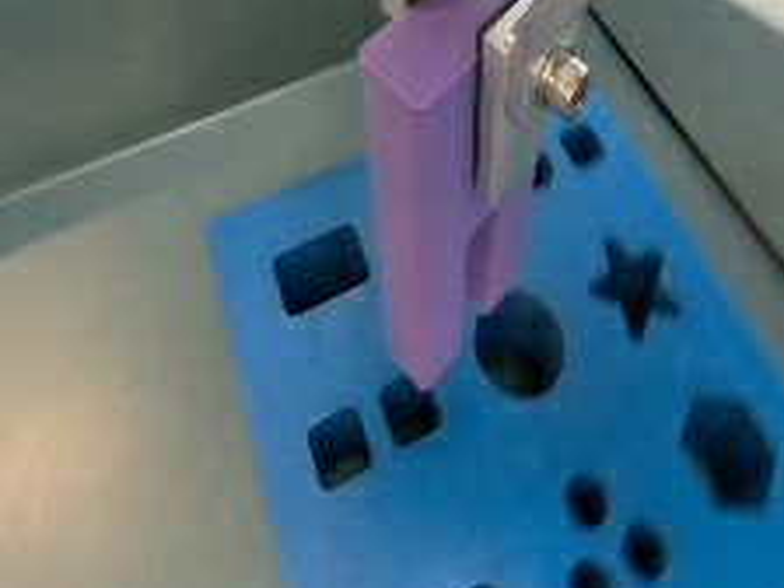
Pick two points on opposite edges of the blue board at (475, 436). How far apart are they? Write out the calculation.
True size ≈ 23.3 cm
Edge pixels: (264, 492), (769, 360)
Apparent size = √((769 - 264)² + (492 - 360)²) = 522 px
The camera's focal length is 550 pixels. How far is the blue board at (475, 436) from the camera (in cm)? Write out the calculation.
Distance = focal length × true size / apparent size = 550 × 23.3 / 522 = 24.5 cm
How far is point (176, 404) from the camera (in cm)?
28.3
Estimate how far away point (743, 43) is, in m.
0.352
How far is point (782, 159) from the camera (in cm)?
33.7
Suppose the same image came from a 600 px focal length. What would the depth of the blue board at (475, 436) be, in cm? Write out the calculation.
Distance = focal length × true size / apparent size = 600 × 23.3 / 522 = 26.8 cm
